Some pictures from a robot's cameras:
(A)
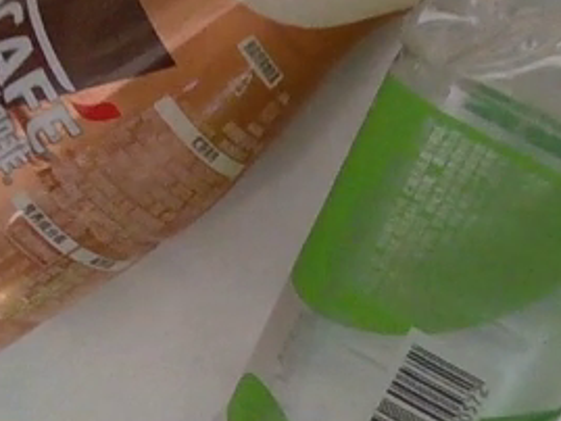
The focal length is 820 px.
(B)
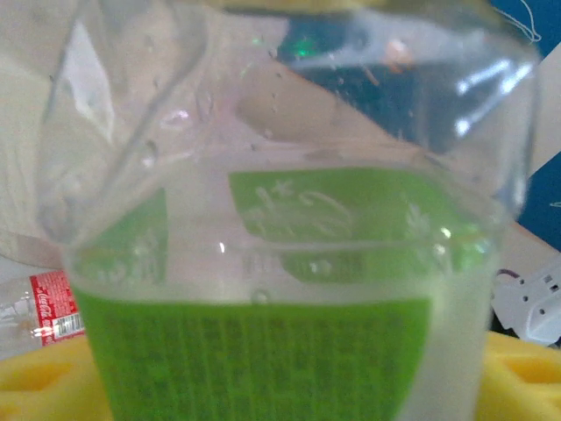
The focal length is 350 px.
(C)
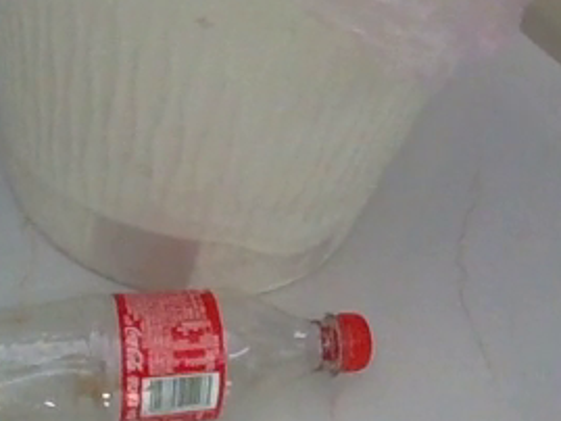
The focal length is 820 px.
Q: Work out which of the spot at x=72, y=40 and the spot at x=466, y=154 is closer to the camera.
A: The spot at x=72, y=40
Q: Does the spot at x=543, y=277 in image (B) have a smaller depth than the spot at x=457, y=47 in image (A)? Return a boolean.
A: False
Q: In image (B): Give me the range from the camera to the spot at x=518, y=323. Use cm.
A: 35.8 cm
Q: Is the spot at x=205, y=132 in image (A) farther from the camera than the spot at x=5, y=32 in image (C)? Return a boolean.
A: False
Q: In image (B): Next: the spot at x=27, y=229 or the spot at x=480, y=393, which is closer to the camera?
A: The spot at x=480, y=393
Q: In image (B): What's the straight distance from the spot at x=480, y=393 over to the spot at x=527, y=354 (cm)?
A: 1.3 cm
